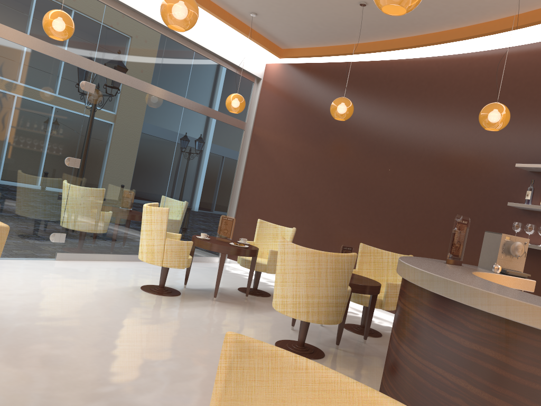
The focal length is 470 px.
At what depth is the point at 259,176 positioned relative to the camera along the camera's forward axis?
27.9ft

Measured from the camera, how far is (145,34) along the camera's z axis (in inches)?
262

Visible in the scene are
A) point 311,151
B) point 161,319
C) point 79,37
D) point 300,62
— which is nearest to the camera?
point 161,319

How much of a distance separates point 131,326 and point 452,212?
426 cm

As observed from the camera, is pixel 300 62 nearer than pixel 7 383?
No

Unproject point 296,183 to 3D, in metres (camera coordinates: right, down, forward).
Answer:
(0.44, -0.34, 8.04)

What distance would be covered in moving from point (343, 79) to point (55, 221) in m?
4.87

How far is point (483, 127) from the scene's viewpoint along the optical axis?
489cm

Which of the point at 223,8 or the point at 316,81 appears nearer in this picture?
the point at 223,8

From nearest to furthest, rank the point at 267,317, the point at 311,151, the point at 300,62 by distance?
the point at 267,317 → the point at 311,151 → the point at 300,62

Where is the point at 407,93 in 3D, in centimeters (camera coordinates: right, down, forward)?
(202, -161, 692)

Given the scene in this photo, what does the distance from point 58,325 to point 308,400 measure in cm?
335

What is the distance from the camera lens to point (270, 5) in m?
6.57

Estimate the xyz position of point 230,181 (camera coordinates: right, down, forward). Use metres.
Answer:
(-0.73, -0.40, 8.61)

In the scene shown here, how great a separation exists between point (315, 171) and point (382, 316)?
8.43 feet

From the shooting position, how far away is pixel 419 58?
686cm

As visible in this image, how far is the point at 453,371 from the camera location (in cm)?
245

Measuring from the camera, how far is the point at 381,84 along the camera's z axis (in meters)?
7.24

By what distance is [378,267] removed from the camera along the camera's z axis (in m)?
5.95

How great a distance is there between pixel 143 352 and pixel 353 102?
17.5 feet

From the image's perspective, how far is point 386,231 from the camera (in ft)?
22.5

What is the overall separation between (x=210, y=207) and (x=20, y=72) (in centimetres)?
377

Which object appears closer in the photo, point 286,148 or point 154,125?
point 154,125
